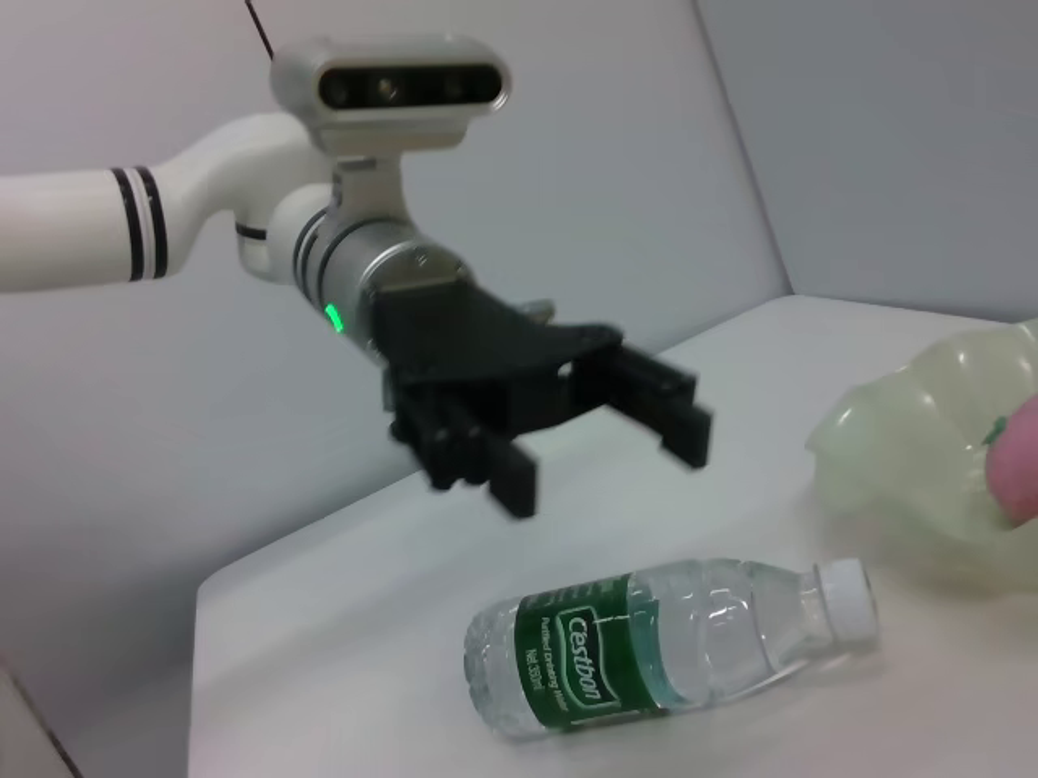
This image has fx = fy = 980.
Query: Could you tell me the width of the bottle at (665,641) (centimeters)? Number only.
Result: 6.2
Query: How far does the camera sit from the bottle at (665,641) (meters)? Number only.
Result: 0.414
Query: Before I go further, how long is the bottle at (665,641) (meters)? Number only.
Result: 0.179
